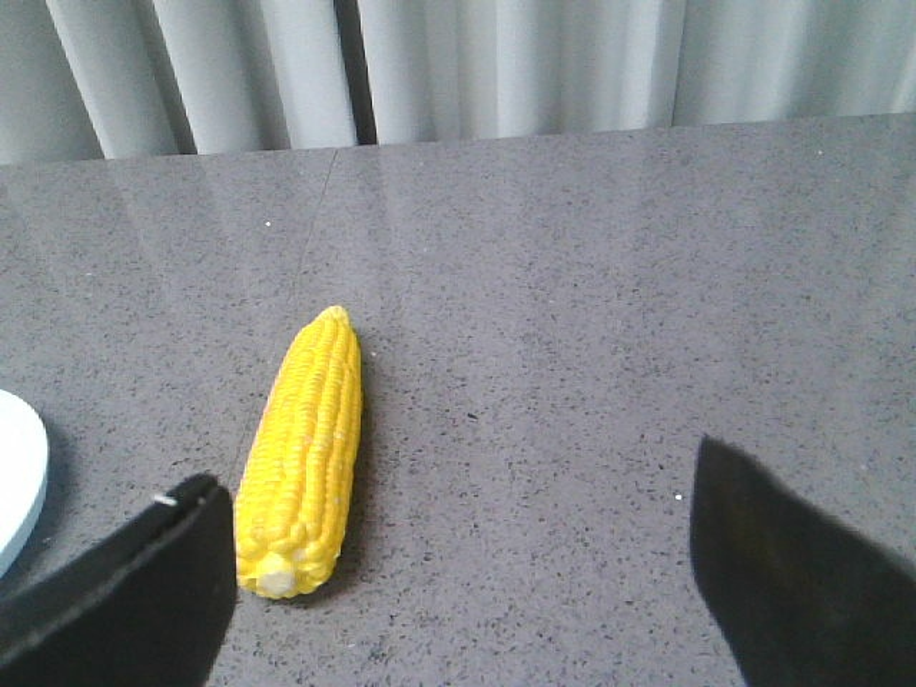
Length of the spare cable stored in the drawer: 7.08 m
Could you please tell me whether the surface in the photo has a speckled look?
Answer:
Yes, it does.
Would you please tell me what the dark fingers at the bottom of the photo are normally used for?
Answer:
Gripping and picking up objects.
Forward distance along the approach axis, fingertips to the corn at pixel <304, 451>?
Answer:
Measured along the approach axis, the fingertips are short of the corn at pixel <304, 451> by 0.167m.
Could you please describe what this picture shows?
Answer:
A yellow ear of corn, which looks like a toy, lies on a speckled grey surface between two dark gripper fingers, with part of a pale round object at the left edge and light vertical folds or panels behind.
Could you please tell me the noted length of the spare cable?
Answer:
7.08 m
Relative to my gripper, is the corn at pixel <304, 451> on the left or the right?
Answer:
The lateral correction needed for the corn at pixel <304, 451> is to the left.
